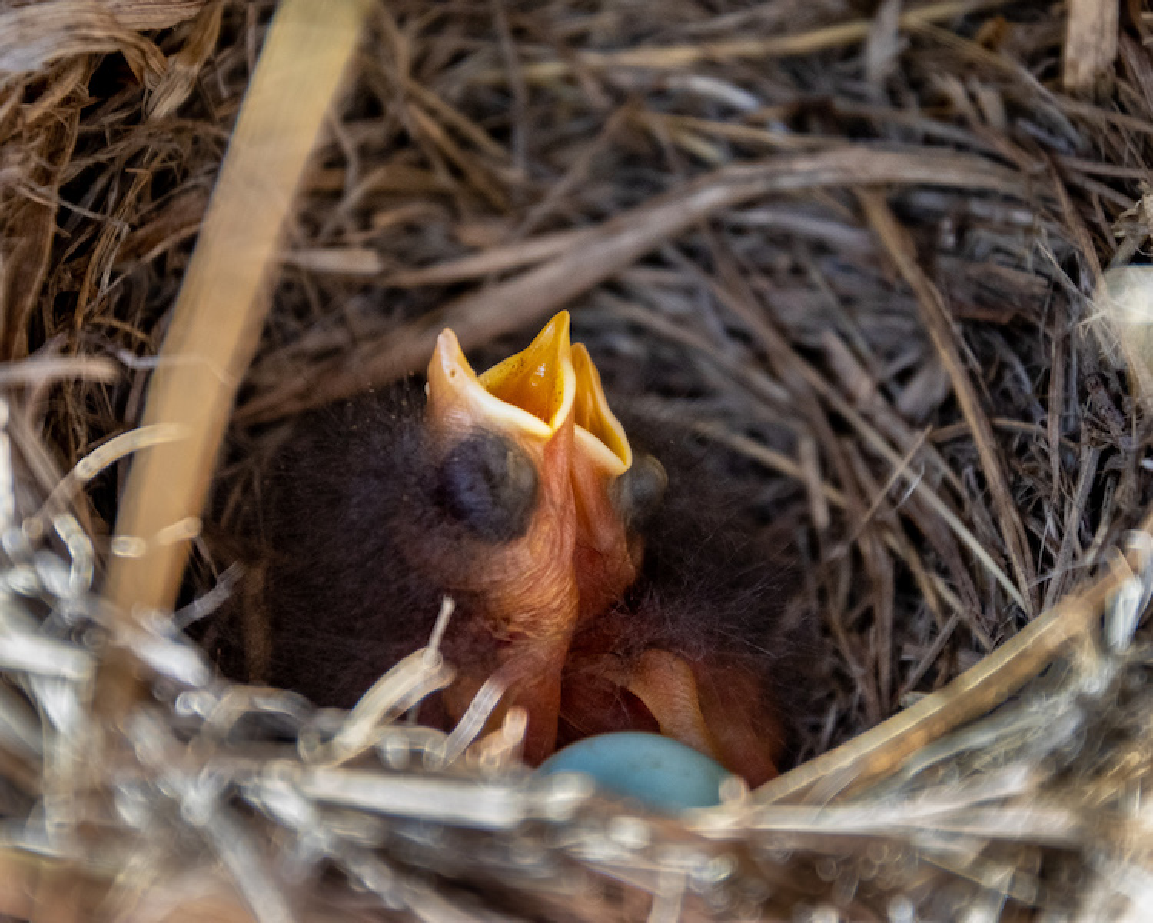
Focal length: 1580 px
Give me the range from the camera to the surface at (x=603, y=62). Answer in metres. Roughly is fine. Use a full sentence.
Relative to the camera, the surface at (x=603, y=62) sits at a depth of 0.28 meters.
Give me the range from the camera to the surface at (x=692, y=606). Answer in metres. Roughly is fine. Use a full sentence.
Relative to the camera, the surface at (x=692, y=606) sits at a depth of 0.23 meters.
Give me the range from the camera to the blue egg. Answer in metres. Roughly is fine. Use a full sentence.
Relative to the camera, the blue egg sits at a depth of 0.19 meters.
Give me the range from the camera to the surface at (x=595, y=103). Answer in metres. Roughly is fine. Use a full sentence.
Relative to the camera, the surface at (x=595, y=103) sits at a depth of 0.28 meters.
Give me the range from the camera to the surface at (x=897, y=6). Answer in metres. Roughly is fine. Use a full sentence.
Relative to the camera, the surface at (x=897, y=6) sits at a depth of 0.27 meters.
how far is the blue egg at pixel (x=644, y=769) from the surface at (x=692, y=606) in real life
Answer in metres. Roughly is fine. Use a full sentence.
A string stretched from the surface at (x=692, y=606) to the blue egg at pixel (x=644, y=769) would measure 0.05 meters.
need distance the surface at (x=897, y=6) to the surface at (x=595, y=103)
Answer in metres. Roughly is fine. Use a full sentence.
The surface at (x=595, y=103) lies at a distance from the surface at (x=897, y=6) of about 0.05 meters.
